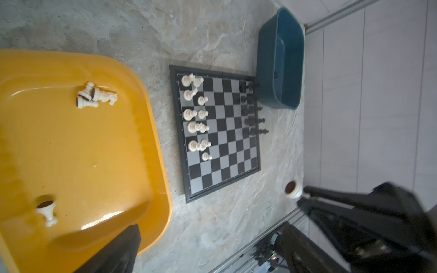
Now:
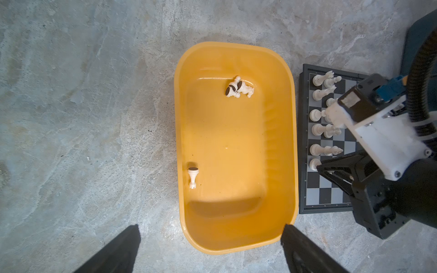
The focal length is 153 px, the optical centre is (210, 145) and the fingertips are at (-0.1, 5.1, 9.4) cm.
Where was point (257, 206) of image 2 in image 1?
[147, 210]
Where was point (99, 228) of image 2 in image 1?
out of view
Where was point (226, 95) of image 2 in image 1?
[77, 107]
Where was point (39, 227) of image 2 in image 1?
out of view
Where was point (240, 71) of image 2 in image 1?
[91, 76]
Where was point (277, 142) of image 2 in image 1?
[149, 149]
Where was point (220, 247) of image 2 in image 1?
out of view
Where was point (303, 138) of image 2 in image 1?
[181, 137]
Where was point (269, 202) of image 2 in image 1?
[154, 205]
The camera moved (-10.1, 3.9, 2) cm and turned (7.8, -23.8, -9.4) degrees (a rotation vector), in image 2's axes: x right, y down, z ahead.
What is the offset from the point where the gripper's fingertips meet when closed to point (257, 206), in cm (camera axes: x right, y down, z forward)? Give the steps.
Match in image 1: (147, 210)
Lens distortion: small
Corrected for the turn = (147, 210) rotated by (-7.8, 23.8, 9.4) degrees = (201, 223)
Shift in x = 201 - 257 = -56 px
Pixels from centre = 201 - 210 = -9 px
Depth = (focal length · move right - pixels from centre · move ahead) / shift = (153 · (-10.1) - (-9) · 2) / (-56) = (-1545.3 - (-18)) / (-56) = -1527.3 / (-56) = 27.3 cm
Right of the camera ≈ 8.5 cm
Down from the camera ≈ 10.3 cm
Offset = (right, down, depth) - fingertips = (8.5, 10.3, 27.3) - (-0.1, 5.1, 9.4) = (8.6, 5.2, 17.9) cm
Would closing now pinch that exact spot? no
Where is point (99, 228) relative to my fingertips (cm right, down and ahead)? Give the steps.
Match in image 1: out of view, so can't triangulate
Depth by eye ≈ 21.8 cm
Right of the camera ≈ -15.9 cm
Down from the camera ≈ 11.1 cm
Offset = (right, down, depth) - fingertips = (-15.9, 11.1, 21.8) - (-0.1, 5.1, 9.4) = (-15.8, 6.0, 12.4) cm
Would closing now pinch that exact spot? no
